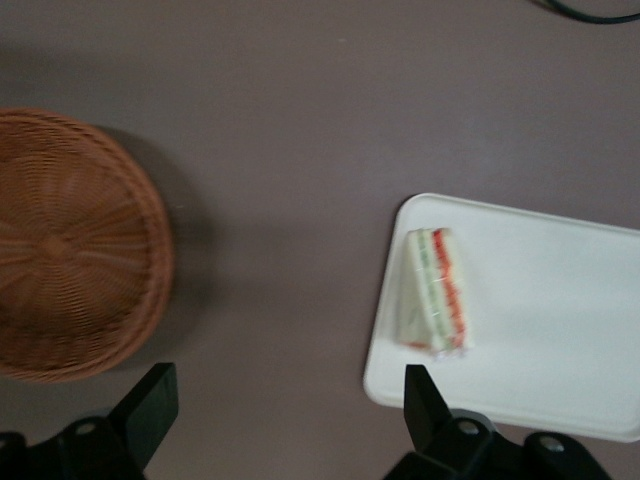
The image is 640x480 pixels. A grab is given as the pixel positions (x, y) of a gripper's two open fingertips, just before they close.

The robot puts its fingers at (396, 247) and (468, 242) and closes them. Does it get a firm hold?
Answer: No

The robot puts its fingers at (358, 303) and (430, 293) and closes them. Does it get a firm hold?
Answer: No

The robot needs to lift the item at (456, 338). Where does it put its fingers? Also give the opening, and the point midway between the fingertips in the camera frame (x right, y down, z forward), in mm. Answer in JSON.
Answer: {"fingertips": [[400, 299], [476, 306]], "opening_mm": 86, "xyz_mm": [130, 64, 433]}

